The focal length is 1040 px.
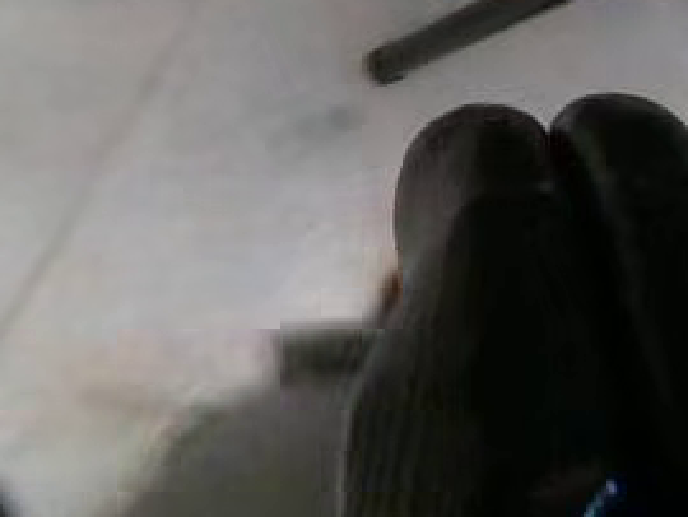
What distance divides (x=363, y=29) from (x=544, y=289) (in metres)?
0.595

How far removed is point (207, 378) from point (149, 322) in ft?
0.168

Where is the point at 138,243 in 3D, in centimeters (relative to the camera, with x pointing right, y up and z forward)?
(-12.8, 1.2, 67.4)

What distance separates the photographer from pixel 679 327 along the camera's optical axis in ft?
0.206

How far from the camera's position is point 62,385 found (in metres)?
0.688

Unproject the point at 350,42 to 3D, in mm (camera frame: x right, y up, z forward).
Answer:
(4, 137, 644)

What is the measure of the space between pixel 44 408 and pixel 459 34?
36.0 centimetres

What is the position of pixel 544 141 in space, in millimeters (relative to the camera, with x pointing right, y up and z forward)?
(17, 10, 87)

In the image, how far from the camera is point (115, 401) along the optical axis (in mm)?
683

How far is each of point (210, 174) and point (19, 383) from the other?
0.179 meters

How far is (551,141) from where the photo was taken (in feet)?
0.289

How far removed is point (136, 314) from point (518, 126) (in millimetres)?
610

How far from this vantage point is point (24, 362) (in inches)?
27.16

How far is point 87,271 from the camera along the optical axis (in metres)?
0.680

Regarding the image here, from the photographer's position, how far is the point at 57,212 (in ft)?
2.232

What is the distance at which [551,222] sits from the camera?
0.237 ft

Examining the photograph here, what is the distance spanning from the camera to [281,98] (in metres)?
0.654
